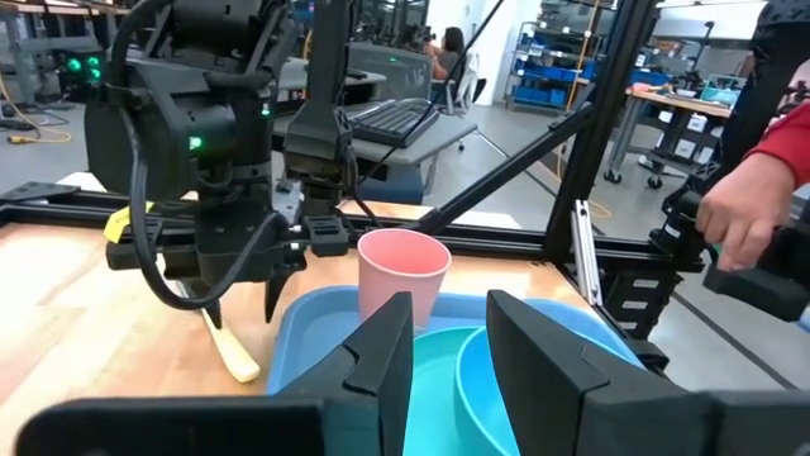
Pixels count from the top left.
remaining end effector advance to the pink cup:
0.254m
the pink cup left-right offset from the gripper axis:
left 0.013m
